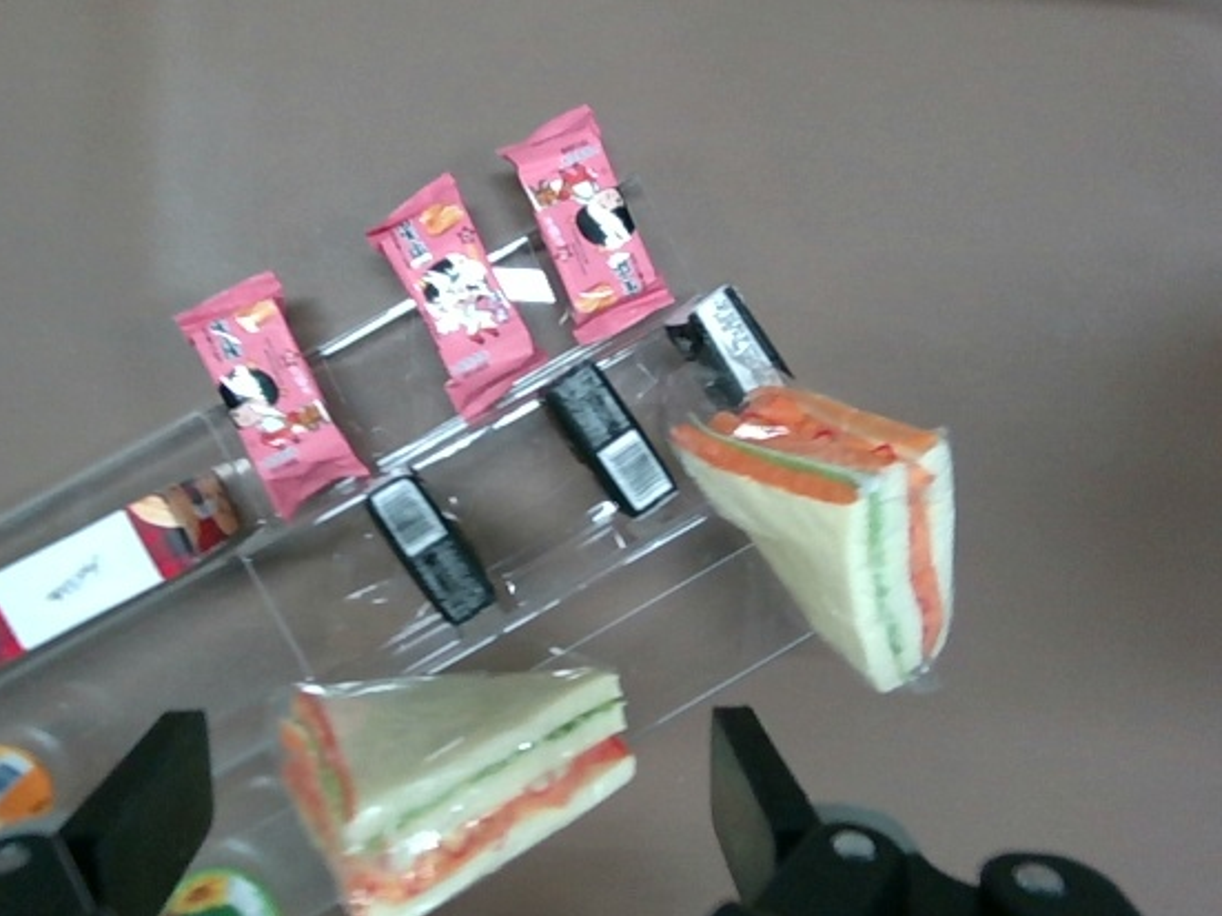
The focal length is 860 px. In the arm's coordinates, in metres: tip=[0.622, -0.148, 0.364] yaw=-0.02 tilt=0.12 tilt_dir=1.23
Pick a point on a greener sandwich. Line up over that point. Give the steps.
Greener sandwich: at (460, 788)
Going straight down, the gripper lands at: (487, 503)
Offset right in the image ≈ -0.009 m
Offset up in the image ≈ -0.076 m
Image right, in the arm's axes = (cos(yaw), sin(yaw)) = (cos(-0.02), sin(-0.02)) = (1.000, -0.020)
Image up, in the arm's axes = (-sin(yaw), cos(yaw)) = (0.020, 1.000)
Move = offset right × image right + offset up × image up = -0.009 × (1.000, -0.020) + (-0.076) × (0.020, 1.000) = (-0.011, -0.076) m
Target = tip + move = (0.622, -0.148) + (-0.011, -0.076) = (0.611, -0.224) m
Length of the move = √((-0.011)² + (-0.076)²) = 0.077 m
Lined up already (within 0.02 m)? 0.077 ≥ 0.02, so no
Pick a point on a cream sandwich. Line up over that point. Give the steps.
Cream sandwich: at (834, 522)
Going straight down, the gripper lands at: (487, 503)
Offset right in the image ≈ 0.119 m
Offset up in the image ≈ 0.015 m (measured parallel to the ground, though from here the point appears below the landing spot)
Image right, in the arm's axes = (cos(yaw), sin(yaw)) = (cos(-0.02), sin(-0.02)) = (1.000, -0.020)
Image up, in the arm's axes = (-sin(yaw), cos(yaw)) = (0.020, 1.000)
Move = offset right × image right + offset up × image up = 0.119 × (1.000, -0.020) + 0.015 × (0.020, 1.000) = (0.119, 0.013) m
Target = tip + move = (0.622, -0.148) + (0.119, 0.013) = (0.741, -0.135) m
Length of the move = √(0.119² + 0.013²) = 0.120 m
Lined up already (within 0.02 m)? 0.120 ≥ 0.02, so no
